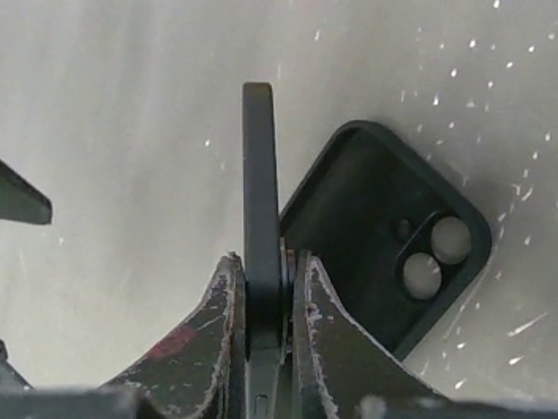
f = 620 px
Question: Give me the depth of the point at (264, 48).
A: 102.4 centimetres B: 53.4 centimetres C: 27.8 centimetres
Answer: C

Question: Compared with the point at (280, 101), is the point at (192, 372) farther from the camera?
A: Yes B: No
Answer: B

Question: How far back from the lens is the point at (427, 11)?
A: 22.6 centimetres B: 14.8 centimetres C: 9.7 centimetres
Answer: A

Question: Distance of the point at (522, 46) from the lens?
A: 20.3 centimetres B: 10.2 centimetres C: 79.6 centimetres D: 40.2 centimetres
Answer: A

Question: Which is farther out, the point at (552, 146) or the point at (67, 7)?
A: the point at (552, 146) B: the point at (67, 7)
Answer: B

Question: Tell me the distance between the point at (280, 101) and the point at (522, 46).
A: 21.1 centimetres B: 10.6 centimetres C: 83.5 centimetres D: 42.0 centimetres
Answer: B

Question: How long would a straight line from the point at (264, 48) to the point at (427, 11) be?
A: 4.0 centimetres B: 8.1 centimetres
Answer: B

